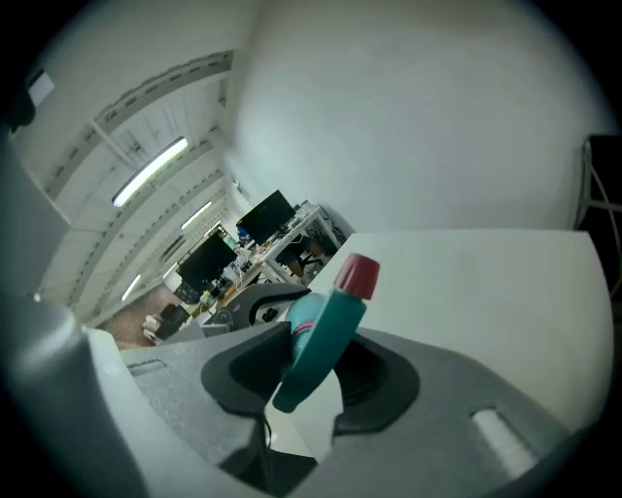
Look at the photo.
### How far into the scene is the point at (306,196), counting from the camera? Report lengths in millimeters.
1908

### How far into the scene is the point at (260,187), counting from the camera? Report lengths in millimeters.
2419

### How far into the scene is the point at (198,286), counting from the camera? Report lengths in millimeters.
1308

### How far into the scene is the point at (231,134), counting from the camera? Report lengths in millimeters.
1807

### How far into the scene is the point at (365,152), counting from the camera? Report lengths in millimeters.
964

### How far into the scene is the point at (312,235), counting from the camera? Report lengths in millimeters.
2099

